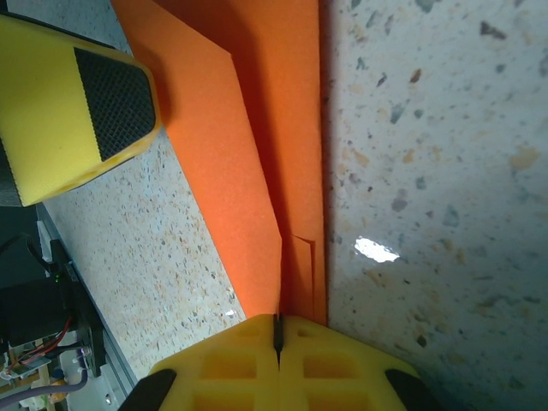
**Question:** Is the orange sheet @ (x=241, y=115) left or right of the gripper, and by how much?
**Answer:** Left 0.4 inches

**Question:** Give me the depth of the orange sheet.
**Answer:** 3.4 inches

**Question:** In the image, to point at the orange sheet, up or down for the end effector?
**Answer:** Up

